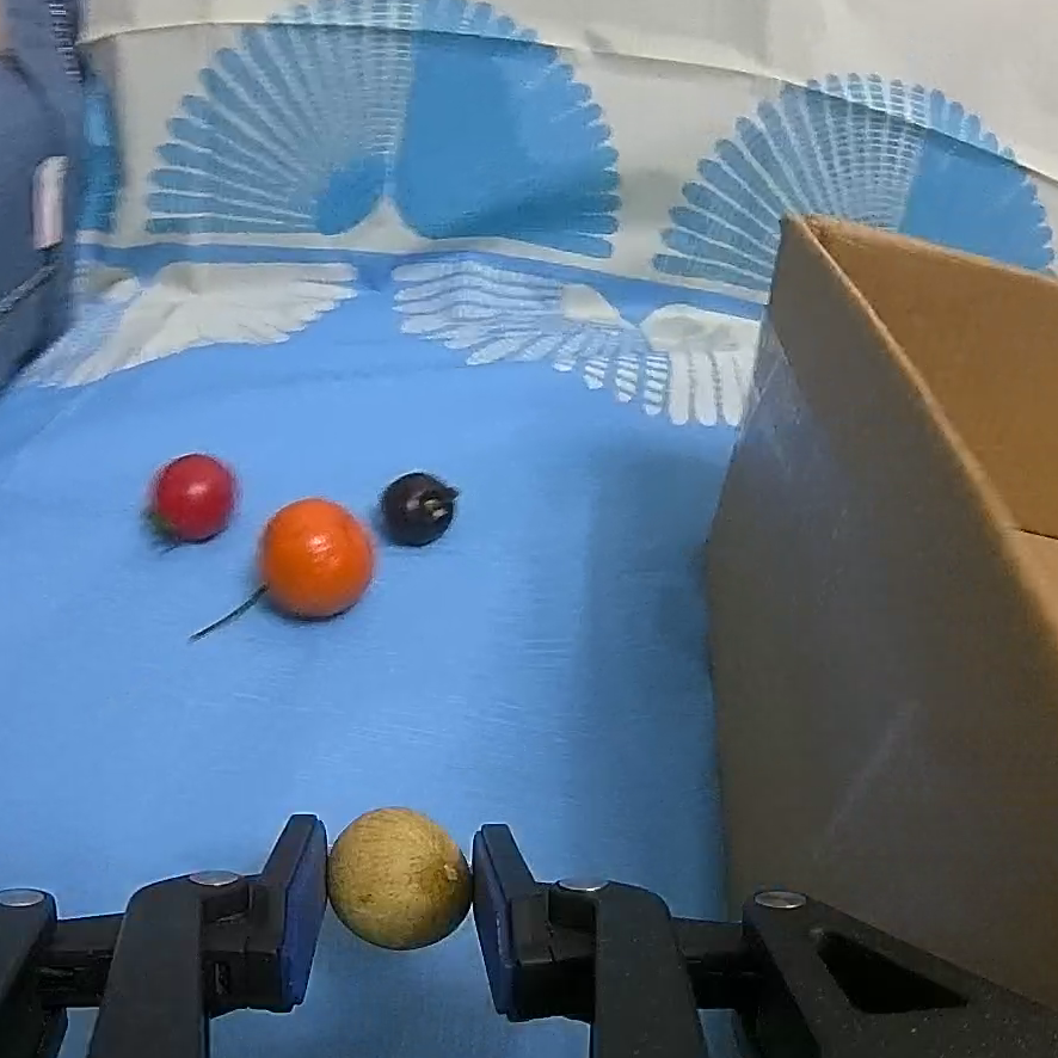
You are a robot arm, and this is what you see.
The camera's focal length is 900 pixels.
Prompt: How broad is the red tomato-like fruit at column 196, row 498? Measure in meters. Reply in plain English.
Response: The red tomato-like fruit at column 196, row 498 has a width of 0.034 m.

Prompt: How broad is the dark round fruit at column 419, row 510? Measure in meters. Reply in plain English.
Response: The dark round fruit at column 419, row 510 has a width of 0.028 m.

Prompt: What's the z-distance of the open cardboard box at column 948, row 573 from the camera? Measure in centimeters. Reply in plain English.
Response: The open cardboard box at column 948, row 573 appears at a camera distance of 13.2 cm.

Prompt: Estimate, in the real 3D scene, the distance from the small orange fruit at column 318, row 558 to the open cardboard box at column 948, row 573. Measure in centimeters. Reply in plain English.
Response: The distance from the small orange fruit at column 318, row 558 to the open cardboard box at column 948, row 573 is 19.3 cm.

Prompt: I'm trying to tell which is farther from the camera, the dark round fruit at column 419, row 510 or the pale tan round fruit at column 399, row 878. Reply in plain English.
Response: Of the dark round fruit at column 419, row 510 and the pale tan round fruit at column 399, row 878, the more remote from the camera is the dark round fruit.

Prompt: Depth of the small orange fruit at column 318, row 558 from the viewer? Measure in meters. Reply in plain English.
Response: The camera sees the small orange fruit at column 318, row 558 at a depth of 0.283 m.

